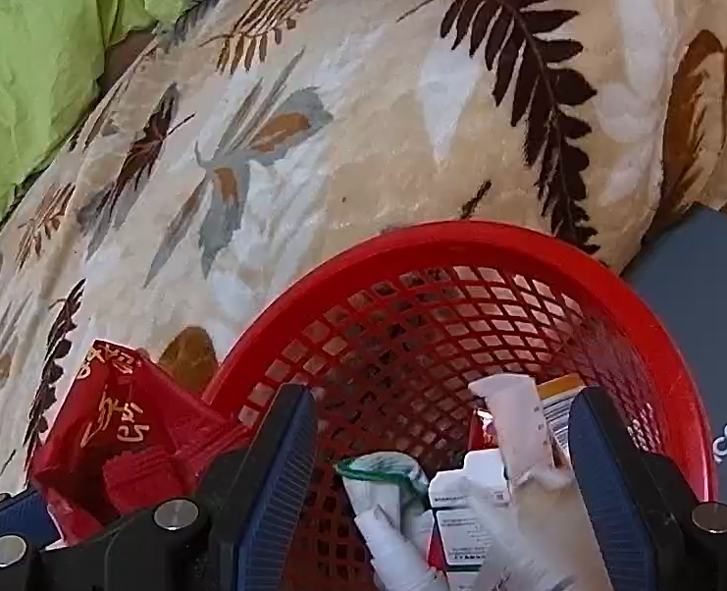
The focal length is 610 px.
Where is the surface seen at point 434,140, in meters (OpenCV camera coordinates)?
(0.033, -0.072, 0.274)

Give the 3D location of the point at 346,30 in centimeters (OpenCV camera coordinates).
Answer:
(-1.4, -17.3, 36.9)

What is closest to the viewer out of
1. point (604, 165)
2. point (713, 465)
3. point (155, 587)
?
point (155, 587)

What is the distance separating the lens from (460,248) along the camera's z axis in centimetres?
21.6

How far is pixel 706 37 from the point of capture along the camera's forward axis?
27.0 cm

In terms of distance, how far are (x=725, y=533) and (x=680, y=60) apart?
28.5cm

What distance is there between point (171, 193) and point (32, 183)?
506mm

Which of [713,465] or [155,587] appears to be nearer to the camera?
[155,587]

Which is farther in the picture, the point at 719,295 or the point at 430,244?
the point at 719,295

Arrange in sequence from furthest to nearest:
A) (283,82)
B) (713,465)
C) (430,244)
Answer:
(283,82), (430,244), (713,465)

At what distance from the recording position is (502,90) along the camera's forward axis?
0.875ft

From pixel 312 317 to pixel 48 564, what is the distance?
18.4cm

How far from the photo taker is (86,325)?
0.387 metres

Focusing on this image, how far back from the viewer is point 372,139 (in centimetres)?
29.5

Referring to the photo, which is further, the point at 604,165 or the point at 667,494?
the point at 604,165

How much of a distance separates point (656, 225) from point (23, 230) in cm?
69.1

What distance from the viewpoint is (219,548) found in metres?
0.079

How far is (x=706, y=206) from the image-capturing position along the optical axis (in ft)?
1.121

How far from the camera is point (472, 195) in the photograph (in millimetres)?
266

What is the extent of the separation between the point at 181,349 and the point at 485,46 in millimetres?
221

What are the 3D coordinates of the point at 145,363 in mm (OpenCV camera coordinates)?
(-69, 22, 181)

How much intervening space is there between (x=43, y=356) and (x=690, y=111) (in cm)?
47.8

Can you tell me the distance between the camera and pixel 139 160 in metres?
0.496
